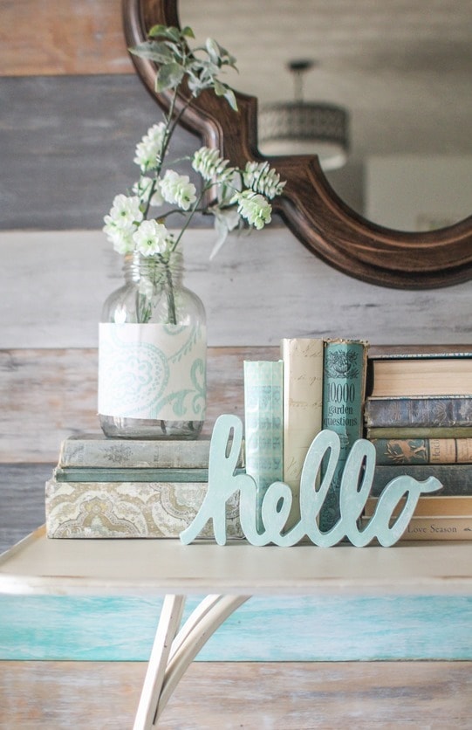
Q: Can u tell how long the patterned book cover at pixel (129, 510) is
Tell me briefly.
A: 20 cm end to end.
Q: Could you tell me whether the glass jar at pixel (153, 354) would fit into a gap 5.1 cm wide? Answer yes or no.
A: no
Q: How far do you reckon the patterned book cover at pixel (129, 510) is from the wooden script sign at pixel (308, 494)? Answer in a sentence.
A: It comes to 19 cm.
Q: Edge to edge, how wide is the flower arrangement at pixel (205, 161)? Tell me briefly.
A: 17 cm or so.
